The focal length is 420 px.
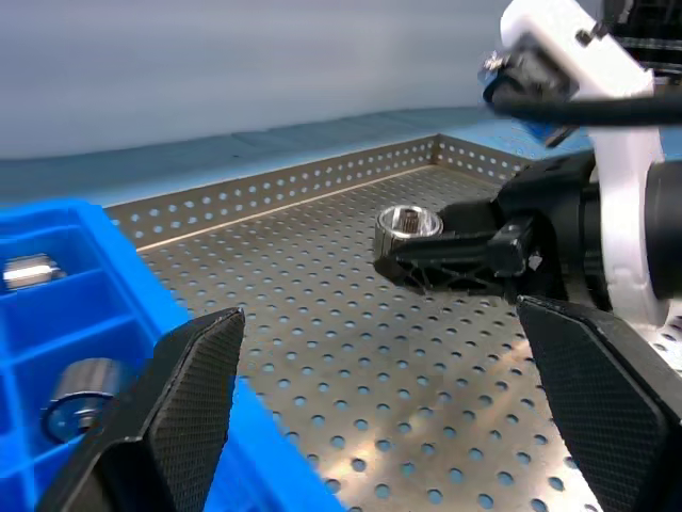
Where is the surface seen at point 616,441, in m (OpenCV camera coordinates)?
(0.045, 0.030, 0.068)

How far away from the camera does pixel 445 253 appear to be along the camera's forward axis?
18.3 cm

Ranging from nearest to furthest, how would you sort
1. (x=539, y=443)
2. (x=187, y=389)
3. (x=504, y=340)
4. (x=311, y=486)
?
(x=187, y=389), (x=311, y=486), (x=539, y=443), (x=504, y=340)

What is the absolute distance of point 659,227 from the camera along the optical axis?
13.1 centimetres

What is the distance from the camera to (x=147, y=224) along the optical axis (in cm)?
38.1

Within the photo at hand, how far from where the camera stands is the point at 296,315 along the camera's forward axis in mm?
294

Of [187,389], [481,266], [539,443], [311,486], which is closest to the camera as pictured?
[187,389]

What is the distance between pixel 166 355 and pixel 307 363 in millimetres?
184

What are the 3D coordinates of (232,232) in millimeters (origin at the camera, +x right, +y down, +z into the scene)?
(-104, -26, 399)

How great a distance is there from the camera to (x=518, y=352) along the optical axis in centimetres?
26.9

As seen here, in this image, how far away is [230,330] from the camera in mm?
96

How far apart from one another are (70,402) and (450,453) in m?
0.182

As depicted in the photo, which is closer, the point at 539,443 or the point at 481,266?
the point at 481,266

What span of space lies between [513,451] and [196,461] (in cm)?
18.4

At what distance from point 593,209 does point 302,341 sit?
0.601 ft

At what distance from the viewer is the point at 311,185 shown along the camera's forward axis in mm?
491

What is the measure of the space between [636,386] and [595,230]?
9.5cm

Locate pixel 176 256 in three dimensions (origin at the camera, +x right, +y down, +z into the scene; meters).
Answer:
(-0.144, -0.003, 0.362)

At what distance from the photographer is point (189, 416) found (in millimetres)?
70

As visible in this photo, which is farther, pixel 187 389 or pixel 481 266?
pixel 481 266

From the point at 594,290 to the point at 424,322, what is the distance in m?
0.149

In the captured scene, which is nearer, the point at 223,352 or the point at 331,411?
the point at 223,352

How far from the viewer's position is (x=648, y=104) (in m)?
0.102
